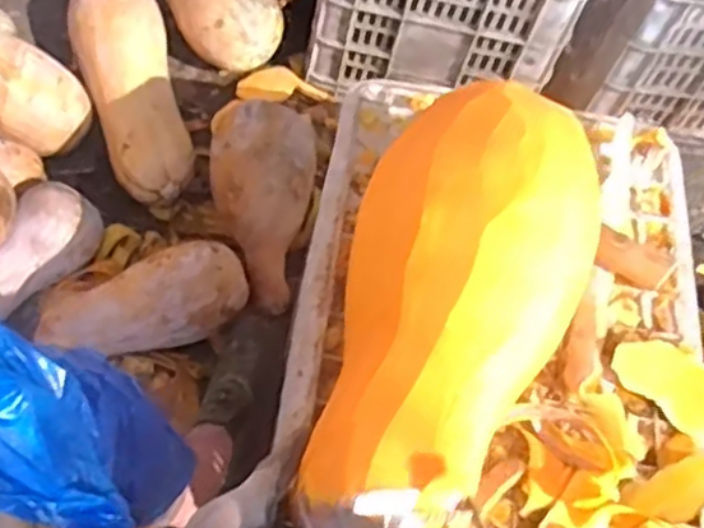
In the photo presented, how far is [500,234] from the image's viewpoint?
581 mm

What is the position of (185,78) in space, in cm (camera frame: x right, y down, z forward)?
(-24.8, -27.4, 118.0)

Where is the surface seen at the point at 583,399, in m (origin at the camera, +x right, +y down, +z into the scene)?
(0.188, 0.113, 0.705)

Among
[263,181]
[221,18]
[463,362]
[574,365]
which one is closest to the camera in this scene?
[463,362]

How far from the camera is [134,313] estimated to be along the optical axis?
88.8 cm

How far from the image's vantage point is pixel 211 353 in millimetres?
989

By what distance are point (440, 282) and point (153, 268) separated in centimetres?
45.6

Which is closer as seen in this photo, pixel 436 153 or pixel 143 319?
pixel 436 153

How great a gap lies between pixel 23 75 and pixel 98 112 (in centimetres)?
11.0

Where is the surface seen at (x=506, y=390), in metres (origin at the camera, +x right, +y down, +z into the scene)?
(0.105, 0.089, 0.584)

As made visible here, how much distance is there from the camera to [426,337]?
565 millimetres

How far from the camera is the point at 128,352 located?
907 mm

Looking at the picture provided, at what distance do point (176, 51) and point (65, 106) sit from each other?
11.12 inches

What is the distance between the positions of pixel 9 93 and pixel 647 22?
0.802 meters

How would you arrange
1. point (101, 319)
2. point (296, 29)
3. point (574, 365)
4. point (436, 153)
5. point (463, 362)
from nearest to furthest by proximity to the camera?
point (463, 362) → point (436, 153) → point (574, 365) → point (101, 319) → point (296, 29)

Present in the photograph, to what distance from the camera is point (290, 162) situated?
3.270 ft

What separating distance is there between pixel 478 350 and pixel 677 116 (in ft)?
2.587

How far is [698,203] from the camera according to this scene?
1.215m

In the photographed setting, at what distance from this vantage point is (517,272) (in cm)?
57.7

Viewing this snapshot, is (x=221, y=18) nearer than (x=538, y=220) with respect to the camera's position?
No

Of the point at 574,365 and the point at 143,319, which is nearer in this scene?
the point at 574,365

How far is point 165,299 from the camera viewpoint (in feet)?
2.926

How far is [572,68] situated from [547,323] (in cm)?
74.8
